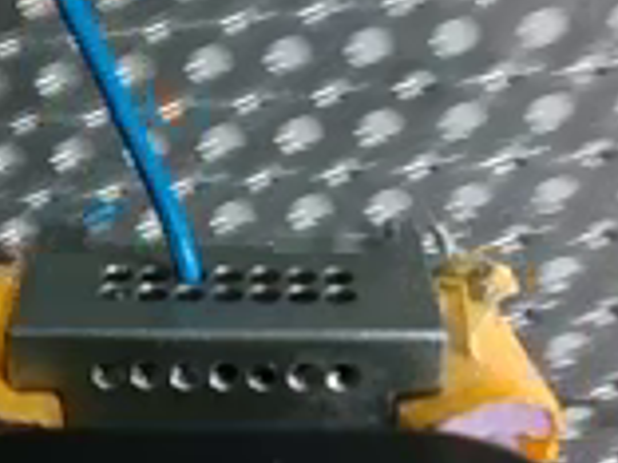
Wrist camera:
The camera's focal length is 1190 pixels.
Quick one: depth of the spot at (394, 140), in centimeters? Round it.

30 centimeters

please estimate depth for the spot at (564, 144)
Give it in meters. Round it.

0.30 meters

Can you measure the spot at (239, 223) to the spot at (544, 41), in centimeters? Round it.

9 centimeters

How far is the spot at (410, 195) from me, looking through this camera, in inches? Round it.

12 inches

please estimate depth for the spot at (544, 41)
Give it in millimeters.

294 millimeters

